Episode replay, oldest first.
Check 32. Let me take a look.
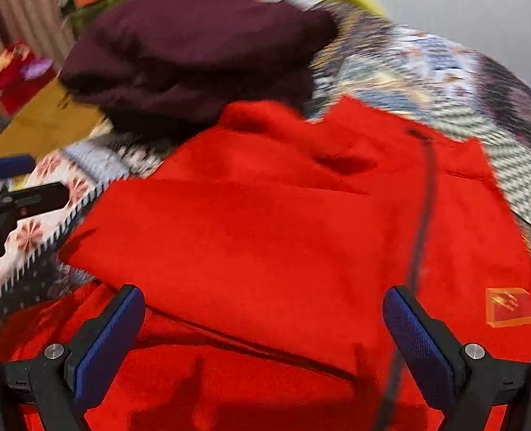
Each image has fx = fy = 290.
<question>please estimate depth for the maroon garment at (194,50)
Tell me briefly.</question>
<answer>Close to 22.6 centimeters.</answer>
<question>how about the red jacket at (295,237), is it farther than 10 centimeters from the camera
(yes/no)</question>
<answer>Yes</answer>
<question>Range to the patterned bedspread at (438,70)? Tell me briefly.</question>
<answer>42.4 centimeters from the camera.</answer>
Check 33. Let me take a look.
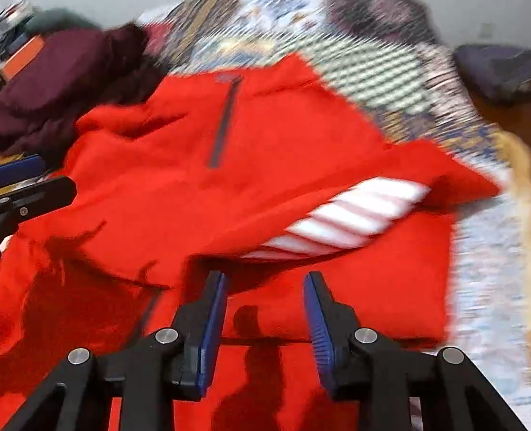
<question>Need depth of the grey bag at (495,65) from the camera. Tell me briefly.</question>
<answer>The grey bag at (495,65) sits about 81.7 centimeters away.</answer>
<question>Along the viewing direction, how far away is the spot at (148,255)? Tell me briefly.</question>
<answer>I'd say 22.8 centimeters.</answer>
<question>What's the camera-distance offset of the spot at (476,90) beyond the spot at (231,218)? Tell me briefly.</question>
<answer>Roughly 73.0 centimeters.</answer>
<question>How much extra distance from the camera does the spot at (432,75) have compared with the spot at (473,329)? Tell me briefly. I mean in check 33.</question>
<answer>I'd say 26.0 centimeters.</answer>
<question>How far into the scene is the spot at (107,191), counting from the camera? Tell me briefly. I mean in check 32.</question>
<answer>Maybe 22.8 centimeters.</answer>
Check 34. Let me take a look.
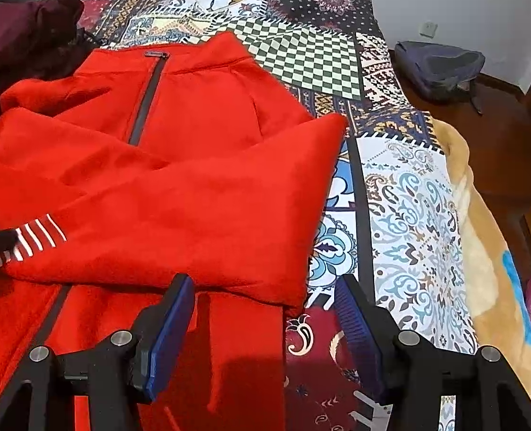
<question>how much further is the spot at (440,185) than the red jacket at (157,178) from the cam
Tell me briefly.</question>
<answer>The spot at (440,185) sits 3.1 centimeters further back.</answer>
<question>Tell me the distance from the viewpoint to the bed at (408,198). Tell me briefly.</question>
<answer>Estimated at 19.2 centimeters.</answer>
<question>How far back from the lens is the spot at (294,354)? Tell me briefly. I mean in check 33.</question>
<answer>Approximately 13.2 centimeters.</answer>
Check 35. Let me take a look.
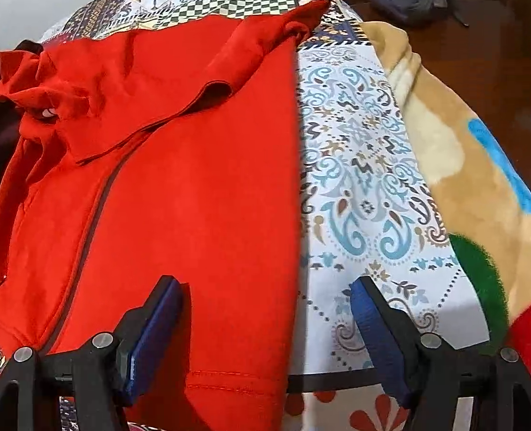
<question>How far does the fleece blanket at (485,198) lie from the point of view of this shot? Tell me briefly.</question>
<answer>Roughly 14.2 centimeters from the viewpoint.</answer>
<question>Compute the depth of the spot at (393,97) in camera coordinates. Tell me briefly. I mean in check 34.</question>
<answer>Looks like 37.8 centimeters.</answer>
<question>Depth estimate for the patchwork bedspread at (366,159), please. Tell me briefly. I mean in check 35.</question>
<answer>Looks like 15.6 centimeters.</answer>
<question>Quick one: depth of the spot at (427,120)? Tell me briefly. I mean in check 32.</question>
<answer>Approximately 37.6 centimeters.</answer>
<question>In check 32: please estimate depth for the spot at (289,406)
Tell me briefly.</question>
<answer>Around 14.7 centimeters.</answer>
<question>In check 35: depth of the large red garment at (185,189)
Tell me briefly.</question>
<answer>Around 15.5 centimeters.</answer>
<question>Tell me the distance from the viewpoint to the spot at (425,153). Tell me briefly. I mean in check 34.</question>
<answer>I'd estimate 23.6 centimeters.</answer>
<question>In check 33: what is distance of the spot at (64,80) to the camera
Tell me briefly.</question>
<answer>Its depth is about 28.0 centimeters.</answer>
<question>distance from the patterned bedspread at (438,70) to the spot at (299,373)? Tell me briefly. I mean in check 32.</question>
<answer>Approximately 53.8 centimeters.</answer>
